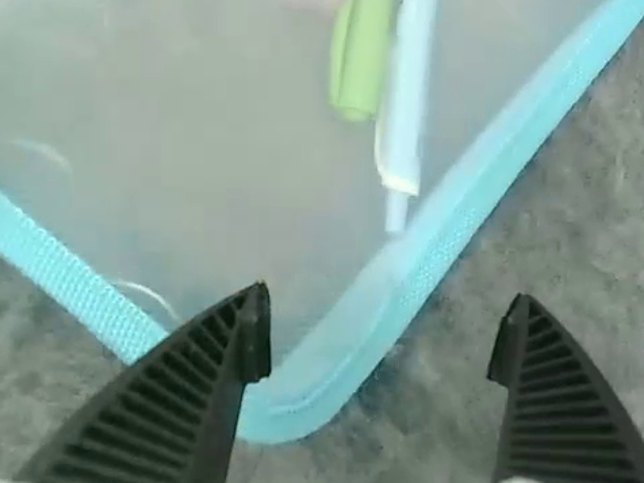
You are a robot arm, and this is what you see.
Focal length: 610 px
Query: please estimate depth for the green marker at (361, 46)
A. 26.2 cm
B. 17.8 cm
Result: B. 17.8 cm
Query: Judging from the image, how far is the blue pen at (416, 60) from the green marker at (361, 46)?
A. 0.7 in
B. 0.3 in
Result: A. 0.7 in
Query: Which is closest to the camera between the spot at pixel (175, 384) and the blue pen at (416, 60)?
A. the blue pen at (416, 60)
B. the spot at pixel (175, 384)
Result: B. the spot at pixel (175, 384)
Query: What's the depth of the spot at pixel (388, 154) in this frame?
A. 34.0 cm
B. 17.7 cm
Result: B. 17.7 cm
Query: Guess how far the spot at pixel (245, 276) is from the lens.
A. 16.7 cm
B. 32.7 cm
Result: A. 16.7 cm
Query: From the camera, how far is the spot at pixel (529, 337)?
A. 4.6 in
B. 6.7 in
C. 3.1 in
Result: A. 4.6 in
